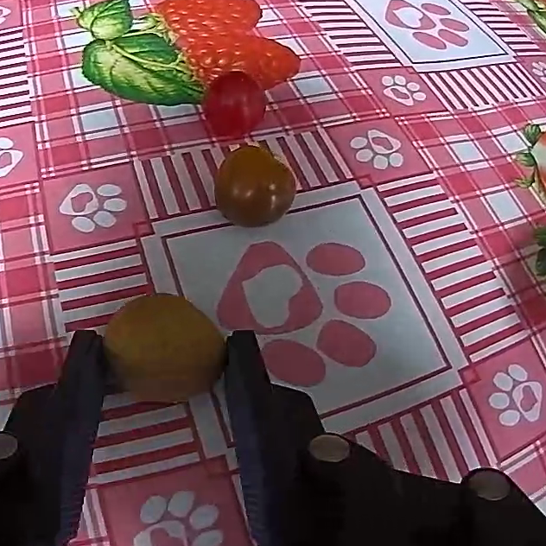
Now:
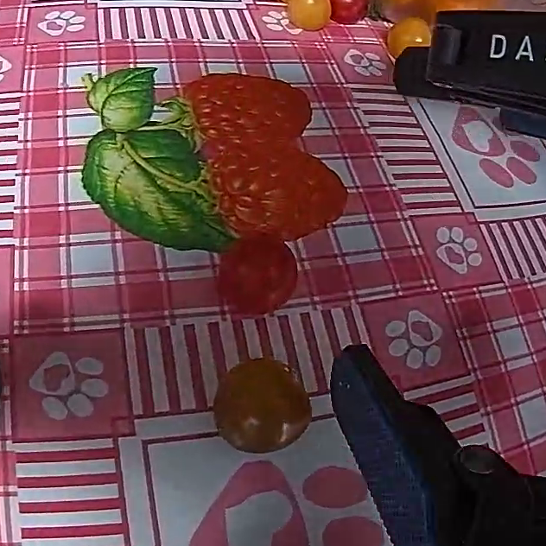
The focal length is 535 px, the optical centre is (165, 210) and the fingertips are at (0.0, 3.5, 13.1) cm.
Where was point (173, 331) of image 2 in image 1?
[173, 158]
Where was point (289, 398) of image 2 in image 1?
[275, 175]
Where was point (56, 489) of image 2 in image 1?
[92, 285]
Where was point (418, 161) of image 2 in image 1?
[357, 35]
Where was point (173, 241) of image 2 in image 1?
[163, 101]
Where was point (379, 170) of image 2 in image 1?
[325, 43]
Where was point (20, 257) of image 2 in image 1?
[40, 127]
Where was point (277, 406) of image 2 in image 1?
[266, 181]
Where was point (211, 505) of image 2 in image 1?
[228, 280]
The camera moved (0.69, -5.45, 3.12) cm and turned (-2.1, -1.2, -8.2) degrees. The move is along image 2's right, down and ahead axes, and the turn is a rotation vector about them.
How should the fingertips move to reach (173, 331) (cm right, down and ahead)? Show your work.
In image 1: (173, 158)
Lens distortion: small
Corrected for the turn = (173, 158) rotated by (2.1, 1.2, 8.2) degrees = (193, 141)
Disparity in y = 141 - 331 = -190 px
Pixels from centre = 141 - 210 = -69 px
Depth = (focal length * move down - pixels from centre * move ahead) / disparity = (535 * (-5.45) - (-69) * 3.12) / (-190) = (-2915.75 - (-215.28)) / (-190) = -2700.47 / (-190) = 14.2 cm
Right of the camera = (x - centre x) * depth / focal length = (173 - 165) * 14.2 / 535 = 0.2 cm
Down from the camera = (y - centre y) * depth / focal length = (331 - 210) * 14.2 / 535 = 3.2 cm
Offset = (right, down, depth) - fingertips = (0.2, 3.2, 14.2) - (0.0, 3.5, 13.1) = (0.2, -0.3, 1.1) cm
Between the fingers? maybe
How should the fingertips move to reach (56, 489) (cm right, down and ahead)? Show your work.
In image 1: (92, 285)
Lens distortion: too large to triangulate
Estimated depth: about 11.3 cm
Right of the camera: about -2.6 cm
Down from the camera: about 6.6 cm
Offset = (right, down, depth) - fingertips = (-2.6, 6.6, 11.3) - (0.0, 3.5, 13.1) = (-2.6, 3.1, -1.8) cm
Between the fingers? no
